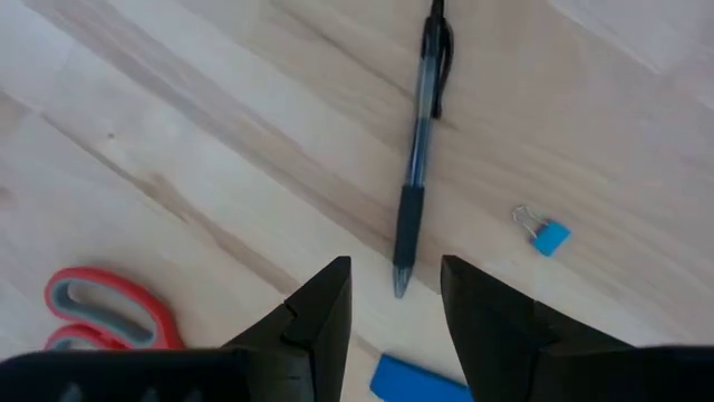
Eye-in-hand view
**Question:** From the camera's perspective, should a hand pushing the tiny blue clip at [548, 236] sideways away from the gripper start on its right or left side?
(1) left (2) right
**Answer:** (1) left

**Question:** A vertical partition drawn in the image halfway between the tiny blue clip at [548, 236] and the black pen at [415, 178] splits the picture in two. Which part holds the tiny blue clip at [548, 236]: left or right?
(1) right (2) left
**Answer:** (1) right

